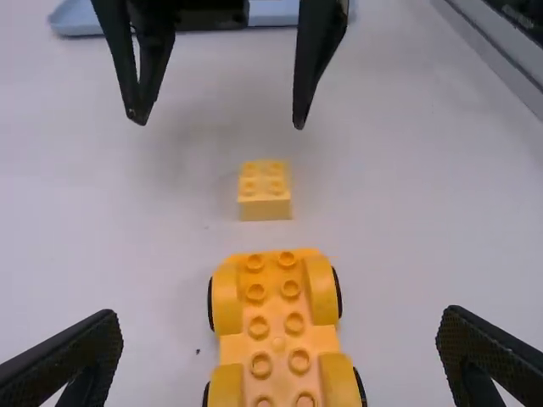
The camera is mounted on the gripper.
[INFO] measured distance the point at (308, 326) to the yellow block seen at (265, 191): 89 millimeters.
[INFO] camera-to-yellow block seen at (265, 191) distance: 206 millimeters.
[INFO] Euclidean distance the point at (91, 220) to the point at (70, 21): 347 millimeters.
